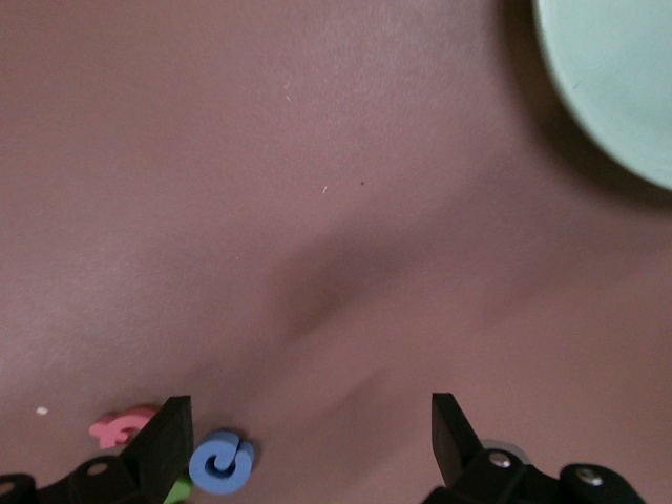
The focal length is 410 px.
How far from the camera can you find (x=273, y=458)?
0.219 metres

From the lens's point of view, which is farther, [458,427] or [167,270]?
[167,270]

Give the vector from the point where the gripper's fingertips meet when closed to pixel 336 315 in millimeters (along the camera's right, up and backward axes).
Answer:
(10, 28, -43)

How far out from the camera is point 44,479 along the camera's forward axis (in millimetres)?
215

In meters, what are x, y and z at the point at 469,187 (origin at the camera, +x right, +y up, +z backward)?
(0.064, 0.032, -0.198)

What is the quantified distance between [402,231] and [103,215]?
14.4cm

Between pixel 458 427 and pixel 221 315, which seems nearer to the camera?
pixel 458 427

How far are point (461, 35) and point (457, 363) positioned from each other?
162mm

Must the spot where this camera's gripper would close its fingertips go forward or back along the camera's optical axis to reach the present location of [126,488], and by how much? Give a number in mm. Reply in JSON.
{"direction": "back", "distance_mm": 70}

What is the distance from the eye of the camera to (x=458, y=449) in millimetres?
114

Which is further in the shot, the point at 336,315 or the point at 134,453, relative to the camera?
the point at 336,315

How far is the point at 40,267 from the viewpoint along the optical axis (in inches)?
7.67

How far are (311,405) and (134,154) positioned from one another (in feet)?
0.500

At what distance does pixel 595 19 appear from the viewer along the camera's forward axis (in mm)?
184

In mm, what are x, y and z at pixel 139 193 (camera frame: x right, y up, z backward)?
(-94, 28, -191)

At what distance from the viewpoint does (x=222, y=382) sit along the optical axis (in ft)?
0.689

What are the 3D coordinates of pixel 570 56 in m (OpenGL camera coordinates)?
(0.106, 0.091, -0.184)

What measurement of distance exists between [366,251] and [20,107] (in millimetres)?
172

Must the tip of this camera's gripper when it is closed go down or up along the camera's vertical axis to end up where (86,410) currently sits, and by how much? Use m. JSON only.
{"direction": "down", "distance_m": 0.021}

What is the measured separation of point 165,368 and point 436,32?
0.688 feet

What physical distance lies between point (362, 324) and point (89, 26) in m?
0.186

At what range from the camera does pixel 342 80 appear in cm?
18.7

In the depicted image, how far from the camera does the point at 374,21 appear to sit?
0.601 ft

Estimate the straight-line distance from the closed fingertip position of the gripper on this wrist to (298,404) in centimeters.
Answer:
5.5

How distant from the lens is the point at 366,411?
217 mm
